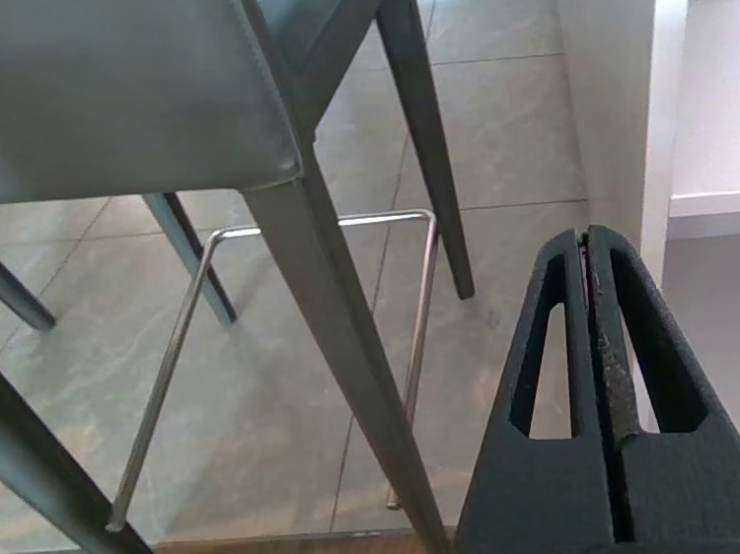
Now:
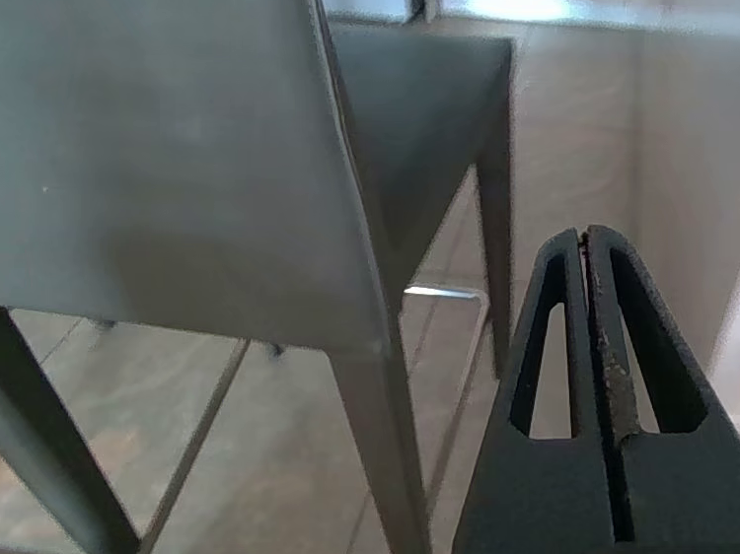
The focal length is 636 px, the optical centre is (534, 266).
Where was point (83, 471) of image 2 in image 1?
[27, 428]
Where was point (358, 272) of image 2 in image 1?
[245, 65]
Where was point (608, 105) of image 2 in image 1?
[528, 35]
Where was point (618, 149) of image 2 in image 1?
[545, 72]
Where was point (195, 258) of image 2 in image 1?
[66, 86]
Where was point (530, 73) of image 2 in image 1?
[445, 19]
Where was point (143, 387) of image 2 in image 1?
[96, 379]
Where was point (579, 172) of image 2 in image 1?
[510, 100]
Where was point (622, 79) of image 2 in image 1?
[538, 9]
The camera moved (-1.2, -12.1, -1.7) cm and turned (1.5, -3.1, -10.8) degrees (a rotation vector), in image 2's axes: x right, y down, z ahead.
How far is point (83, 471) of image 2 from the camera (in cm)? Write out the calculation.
Same point in image 1: (27, 428)
Lens distortion: too large to triangulate
Estimated depth ≈ 59.4 cm
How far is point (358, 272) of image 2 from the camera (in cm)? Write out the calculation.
Same point in image 1: (245, 65)
Lens distortion: small
With the camera's turn undone = (245, 65) rotated by (-1.5, 3.1, 10.8) degrees = (327, 41)
Disparity in y = 41 - 272 = -231 px
Pixels from centre = 41 - 266 = -225 px
Depth = (focal length × move down - pixels from centre × move ahead) / disparity = (636 × (-12.1) - (-225) × (-1.7)) / (-231) = (-7695.6 - 382.5) / (-231) = -8078.1 / (-231) = 35.0 cm
